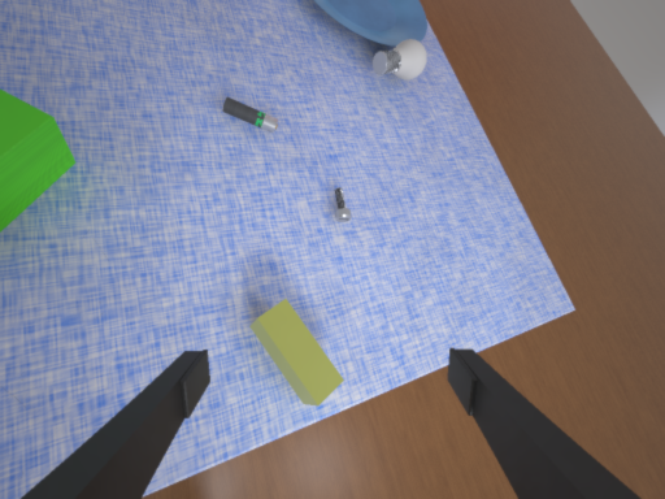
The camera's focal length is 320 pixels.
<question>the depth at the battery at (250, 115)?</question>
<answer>~30.1 centimetres</answer>
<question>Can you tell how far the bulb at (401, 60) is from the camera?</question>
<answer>~39.9 centimetres</answer>
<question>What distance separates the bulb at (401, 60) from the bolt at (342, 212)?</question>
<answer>~23.8 centimetres</answer>
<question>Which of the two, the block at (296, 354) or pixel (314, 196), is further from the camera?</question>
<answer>pixel (314, 196)</answer>
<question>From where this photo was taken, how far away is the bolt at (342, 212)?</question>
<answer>~29.8 centimetres</answer>
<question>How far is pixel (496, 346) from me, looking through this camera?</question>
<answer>~137.4 centimetres</answer>
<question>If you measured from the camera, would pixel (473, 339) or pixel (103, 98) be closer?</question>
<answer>pixel (103, 98)</answer>
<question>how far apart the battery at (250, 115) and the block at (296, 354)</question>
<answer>~22.1 centimetres</answer>
